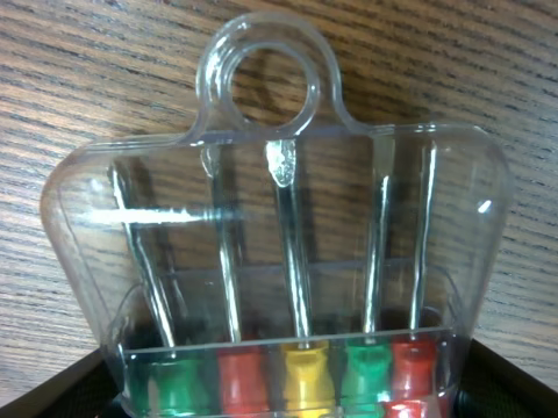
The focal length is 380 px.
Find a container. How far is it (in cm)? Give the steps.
Pixel: (276, 250)
Endpoints: (42, 213), (504, 216)
Span in pixels = √((504 - 42)² + (216 - 213)²) = 462 px
Real span ≈ 9.8 cm
Distance from the camera = focal length · real span / span in pixels = 380 · 9.8 / 462 = 8.1 cm
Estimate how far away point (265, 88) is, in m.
0.067
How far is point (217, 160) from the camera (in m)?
0.072
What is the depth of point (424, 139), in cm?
7.2
